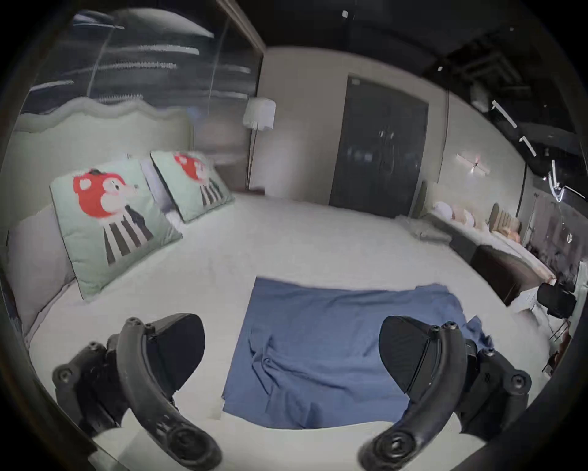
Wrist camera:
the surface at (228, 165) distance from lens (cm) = 195
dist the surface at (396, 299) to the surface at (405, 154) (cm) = 279
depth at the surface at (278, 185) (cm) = 269
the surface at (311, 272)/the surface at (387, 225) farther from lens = surface at (387, 225)
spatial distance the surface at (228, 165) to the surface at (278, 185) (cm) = 94
